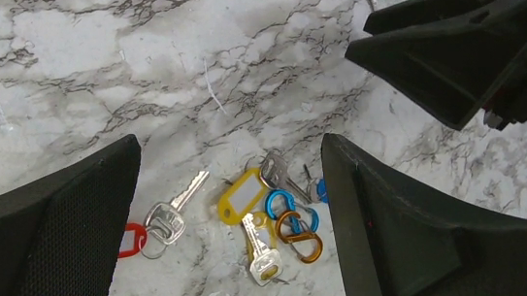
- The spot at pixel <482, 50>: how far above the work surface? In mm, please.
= 139
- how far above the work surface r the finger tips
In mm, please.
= 111
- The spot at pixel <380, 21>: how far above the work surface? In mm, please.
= 70
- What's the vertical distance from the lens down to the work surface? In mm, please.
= 246
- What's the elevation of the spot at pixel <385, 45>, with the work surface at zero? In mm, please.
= 94
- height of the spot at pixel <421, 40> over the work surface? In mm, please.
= 114
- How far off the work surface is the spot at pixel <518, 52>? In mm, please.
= 155
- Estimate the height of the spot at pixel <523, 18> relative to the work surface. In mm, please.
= 162
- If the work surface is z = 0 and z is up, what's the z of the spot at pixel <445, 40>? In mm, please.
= 126
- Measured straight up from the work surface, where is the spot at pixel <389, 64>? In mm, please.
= 90
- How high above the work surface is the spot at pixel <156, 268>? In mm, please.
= 0
